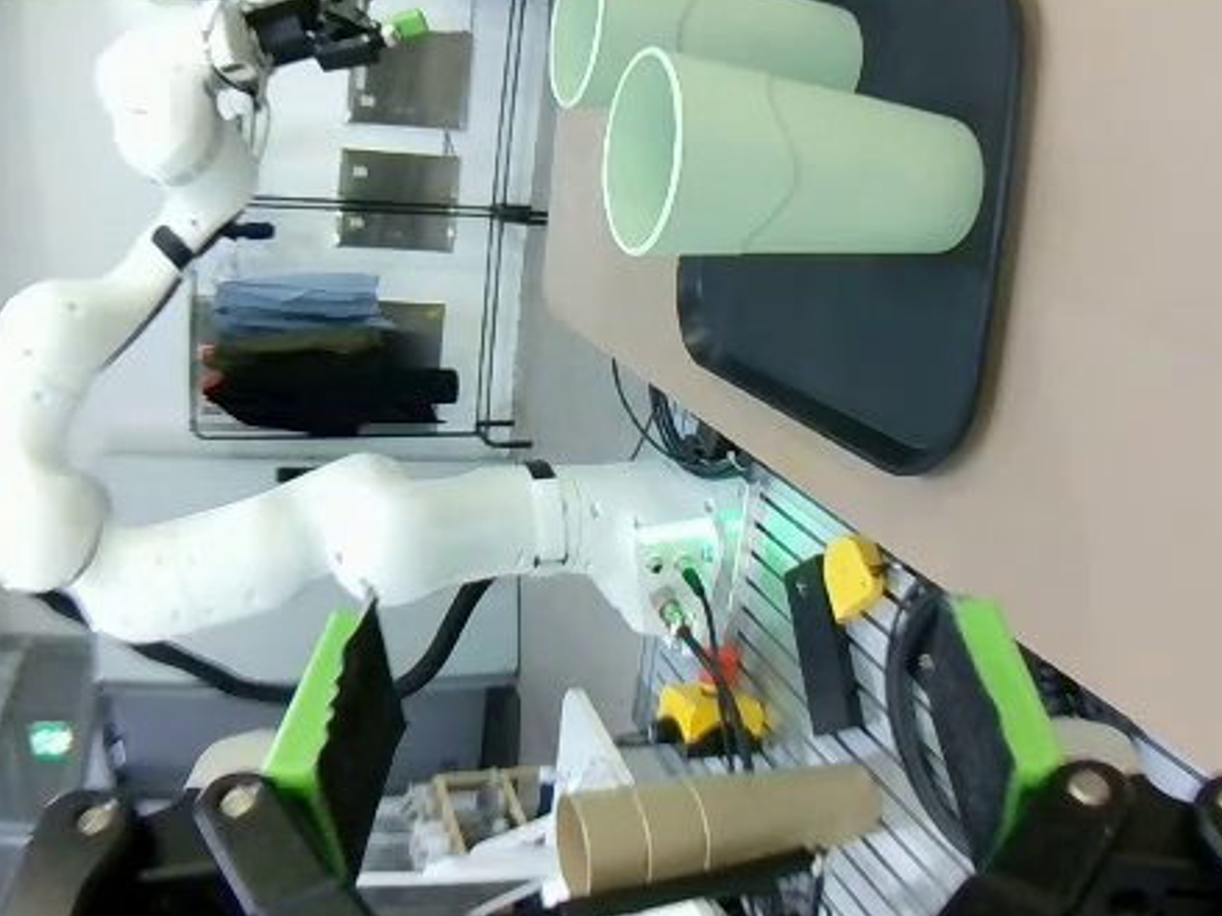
**I'd like to know the width of the cup at (x=727, y=160).**
7.2 centimeters.

